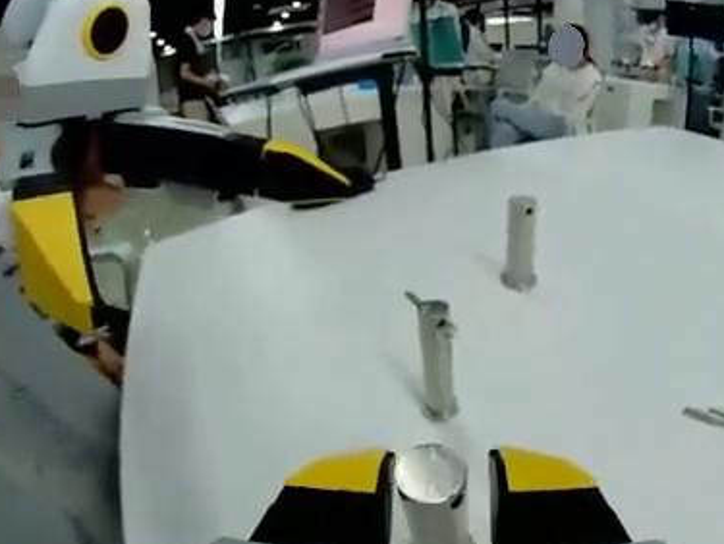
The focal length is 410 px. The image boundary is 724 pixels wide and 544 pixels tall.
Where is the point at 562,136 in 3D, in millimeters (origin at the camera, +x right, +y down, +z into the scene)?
(1054, -740, 1917)

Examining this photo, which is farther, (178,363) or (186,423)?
(178,363)

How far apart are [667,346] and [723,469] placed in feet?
0.310

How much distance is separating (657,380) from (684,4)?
409.3 cm

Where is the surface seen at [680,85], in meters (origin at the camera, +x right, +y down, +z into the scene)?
(2.850, -1.763, 2.628)

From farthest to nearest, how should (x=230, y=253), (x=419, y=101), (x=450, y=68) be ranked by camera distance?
(x=419, y=101), (x=450, y=68), (x=230, y=253)

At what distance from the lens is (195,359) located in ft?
0.855

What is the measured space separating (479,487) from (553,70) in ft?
8.173

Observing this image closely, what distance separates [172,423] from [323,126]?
1.882 meters

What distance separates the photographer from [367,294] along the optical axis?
0.304 m

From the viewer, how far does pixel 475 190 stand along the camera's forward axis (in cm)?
47.3

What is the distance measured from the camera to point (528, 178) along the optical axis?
1.618 feet

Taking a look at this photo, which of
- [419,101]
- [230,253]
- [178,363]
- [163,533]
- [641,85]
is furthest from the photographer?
[641,85]

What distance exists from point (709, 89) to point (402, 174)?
13.297 feet

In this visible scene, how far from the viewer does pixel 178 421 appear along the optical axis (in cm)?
21.1

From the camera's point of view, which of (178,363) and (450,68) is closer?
(178,363)

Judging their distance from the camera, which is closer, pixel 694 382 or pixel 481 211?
pixel 694 382

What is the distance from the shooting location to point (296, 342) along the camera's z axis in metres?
0.264

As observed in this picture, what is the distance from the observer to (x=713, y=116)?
2.807 meters

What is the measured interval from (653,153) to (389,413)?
69.1 cm

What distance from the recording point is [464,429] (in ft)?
0.593

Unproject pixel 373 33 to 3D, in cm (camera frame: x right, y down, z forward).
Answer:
(0.6, -43.2, 65.6)

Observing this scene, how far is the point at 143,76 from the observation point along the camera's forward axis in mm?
167
